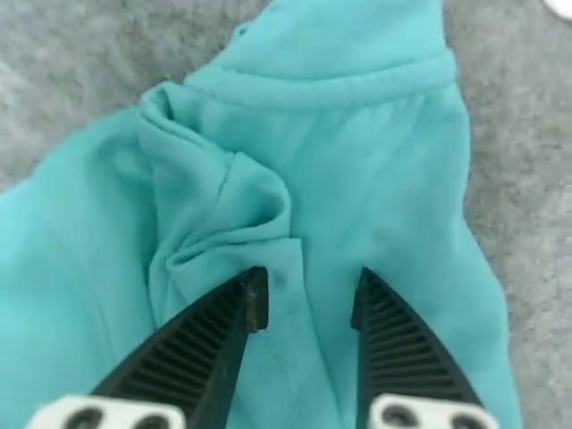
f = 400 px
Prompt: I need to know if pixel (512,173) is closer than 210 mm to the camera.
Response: yes

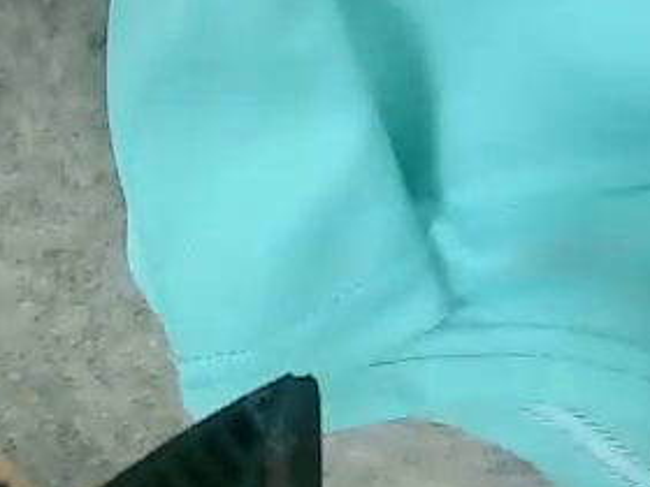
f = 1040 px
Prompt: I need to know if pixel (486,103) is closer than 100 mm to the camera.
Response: no

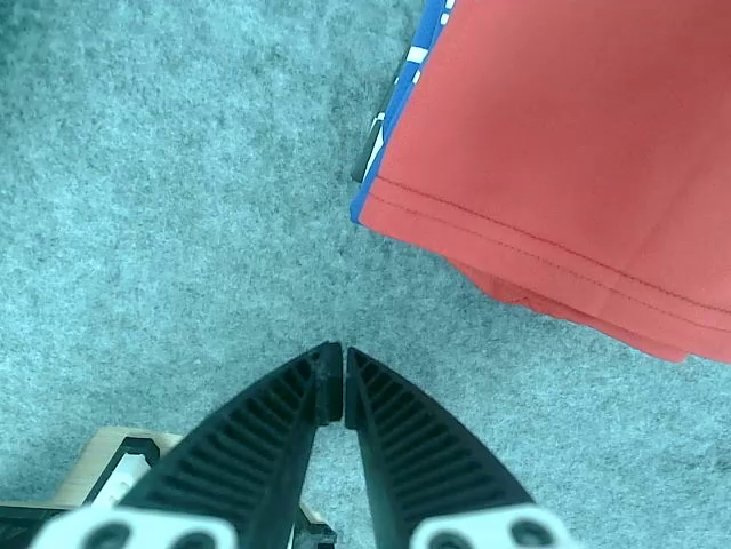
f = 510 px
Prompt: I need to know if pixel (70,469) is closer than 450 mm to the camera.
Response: yes

